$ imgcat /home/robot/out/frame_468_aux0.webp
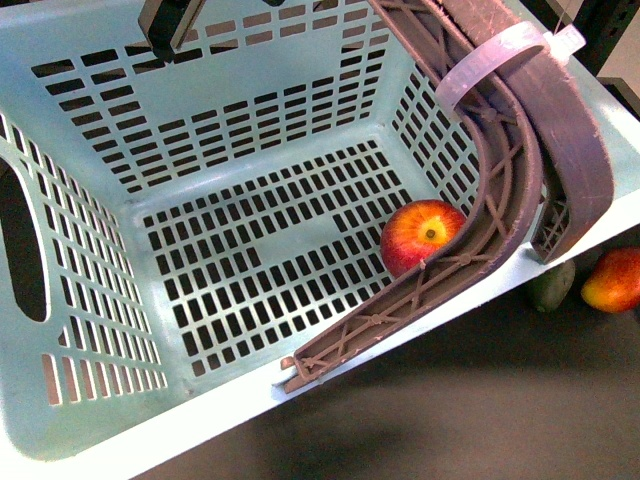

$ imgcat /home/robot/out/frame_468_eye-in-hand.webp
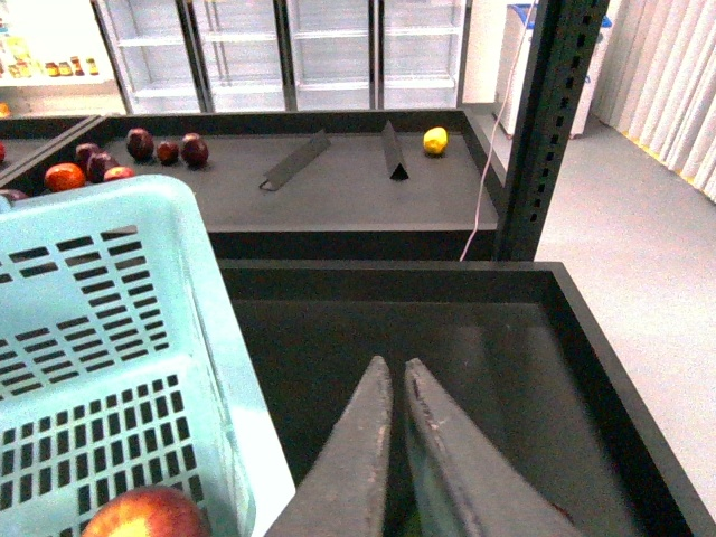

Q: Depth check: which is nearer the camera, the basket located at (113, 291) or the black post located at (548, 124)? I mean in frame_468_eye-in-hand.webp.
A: the basket
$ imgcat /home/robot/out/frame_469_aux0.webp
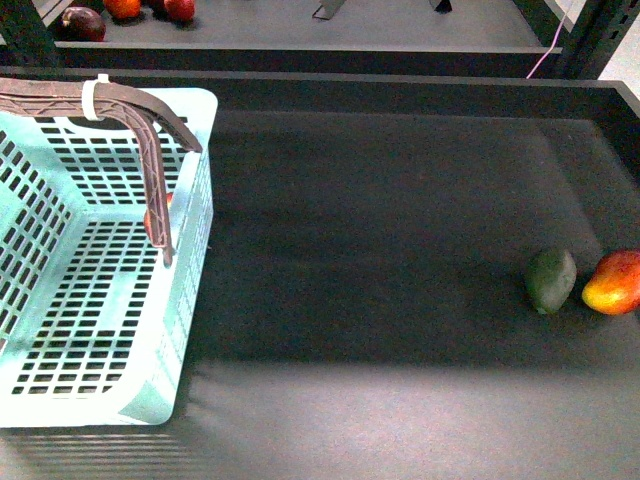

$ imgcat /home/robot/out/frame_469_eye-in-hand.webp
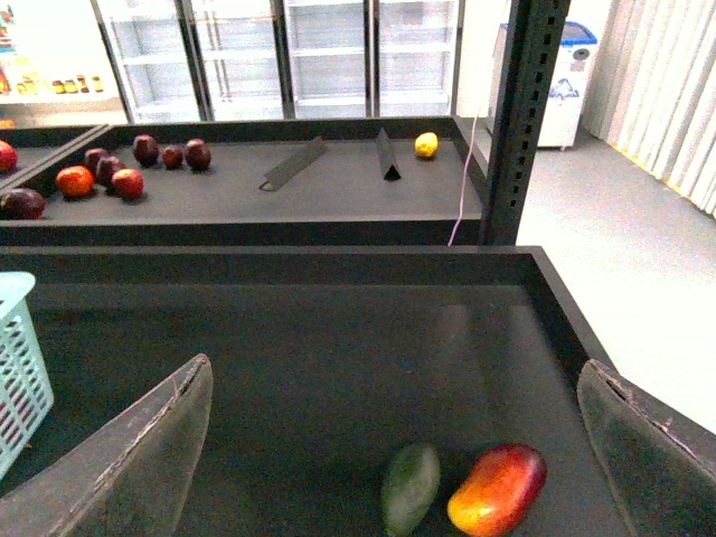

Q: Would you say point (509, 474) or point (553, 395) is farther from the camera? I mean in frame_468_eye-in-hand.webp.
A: point (553, 395)
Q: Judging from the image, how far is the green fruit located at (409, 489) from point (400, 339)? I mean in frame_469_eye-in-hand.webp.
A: 28.2 centimeters
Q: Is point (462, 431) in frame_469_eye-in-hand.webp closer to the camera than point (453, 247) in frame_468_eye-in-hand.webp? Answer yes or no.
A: yes
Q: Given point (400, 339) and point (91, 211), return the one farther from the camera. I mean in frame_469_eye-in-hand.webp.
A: point (91, 211)
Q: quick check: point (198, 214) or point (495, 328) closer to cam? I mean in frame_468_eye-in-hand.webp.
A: point (198, 214)
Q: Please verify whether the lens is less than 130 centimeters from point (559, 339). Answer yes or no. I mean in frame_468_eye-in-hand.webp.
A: yes
